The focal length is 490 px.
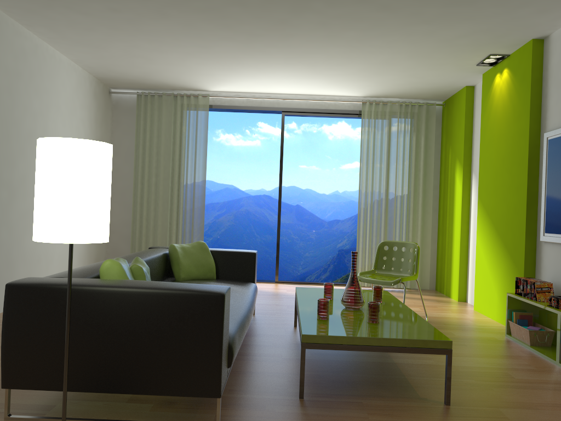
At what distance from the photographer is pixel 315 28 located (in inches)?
169

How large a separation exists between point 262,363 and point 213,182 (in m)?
9.92

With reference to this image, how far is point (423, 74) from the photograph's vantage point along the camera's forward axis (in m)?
5.53

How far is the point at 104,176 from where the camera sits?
191 cm

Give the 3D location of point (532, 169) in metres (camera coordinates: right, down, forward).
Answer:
(2.25, -0.37, 4.33)

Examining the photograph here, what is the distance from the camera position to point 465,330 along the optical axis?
438 centimetres

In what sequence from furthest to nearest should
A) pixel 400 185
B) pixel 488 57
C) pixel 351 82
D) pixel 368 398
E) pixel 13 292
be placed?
pixel 400 185 → pixel 351 82 → pixel 488 57 → pixel 368 398 → pixel 13 292

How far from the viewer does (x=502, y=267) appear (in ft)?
15.6

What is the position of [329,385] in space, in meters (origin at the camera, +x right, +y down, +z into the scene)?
(0.29, 1.02, 2.84)

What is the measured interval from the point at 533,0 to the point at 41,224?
3.65 meters

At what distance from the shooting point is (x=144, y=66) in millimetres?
5661

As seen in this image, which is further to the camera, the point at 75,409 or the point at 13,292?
the point at 75,409

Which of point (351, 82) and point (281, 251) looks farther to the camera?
point (281, 251)

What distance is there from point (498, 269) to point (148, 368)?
151 inches

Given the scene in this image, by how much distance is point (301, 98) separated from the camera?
671 cm

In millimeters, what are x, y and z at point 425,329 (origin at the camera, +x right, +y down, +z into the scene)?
(846, 696, 2837)

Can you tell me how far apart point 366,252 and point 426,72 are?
2518mm

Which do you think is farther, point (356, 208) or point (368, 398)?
point (356, 208)

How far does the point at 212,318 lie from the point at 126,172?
5.14 metres

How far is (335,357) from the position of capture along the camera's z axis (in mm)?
3404

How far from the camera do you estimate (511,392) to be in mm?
2842

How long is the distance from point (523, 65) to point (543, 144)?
0.82m

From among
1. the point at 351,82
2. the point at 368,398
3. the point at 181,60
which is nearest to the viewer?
the point at 368,398
